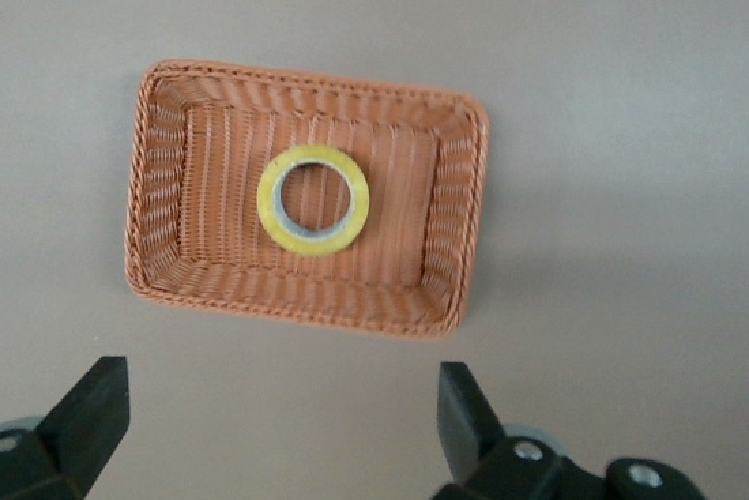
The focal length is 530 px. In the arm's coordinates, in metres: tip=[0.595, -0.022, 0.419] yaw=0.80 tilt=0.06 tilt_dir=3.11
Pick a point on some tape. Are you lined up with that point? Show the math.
Tape: pixel (296, 239)
Going straight down, the gripper lands at: (323, 237)
Error right in the image ~ -0.028 m
Error up in the image ~ -0.002 m
Image right, in the arm's axes = (cos(yaw), sin(yaw)) = (cos(0.80), sin(0.80)) = (0.697, 0.717)
Image up, in the arm's axes = (-sin(yaw), cos(yaw)) = (-0.717, 0.697)
Move = error right * image right + error up * image up = -0.028 * (0.697, 0.717) + (-0.002) * (-0.717, 0.697) = (-0.018, -0.021) m
Target = tip + move = (0.595, -0.022) + (-0.018, -0.021) = (0.577, -0.043) m
Length of the move = sqrt((-0.018)**2 + (-0.021)**2) = 0.028 m
Lined up (within 0.02 m)? 0.028 >= 0.02, so no
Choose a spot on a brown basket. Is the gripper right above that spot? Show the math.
Brown basket: pixel (211, 123)
Going straight down, the gripper lands at: (323, 237)
Error right in the image ~ -0.121 m
Error up in the image ~ 0.120 m
Image right, in the arm's axes = (cos(yaw), sin(yaw)) = (cos(0.80), sin(0.80)) = (0.697, 0.717)
Image up, in the arm's axes = (-sin(yaw), cos(yaw)) = (-0.717, 0.697)
Move = error right * image right + error up * image up = -0.121 * (0.697, 0.717) + 0.120 * (-0.717, 0.697) = (-0.170, -0.003) m
Target = tip + move = (0.595, -0.022) + (-0.170, -0.003) = (0.425, -0.025) m
Length of the move = sqrt((-0.170)**2 + (-0.003)**2) = 0.170 m
Lined up (within 0.02 m)? 0.170 >= 0.02, so no
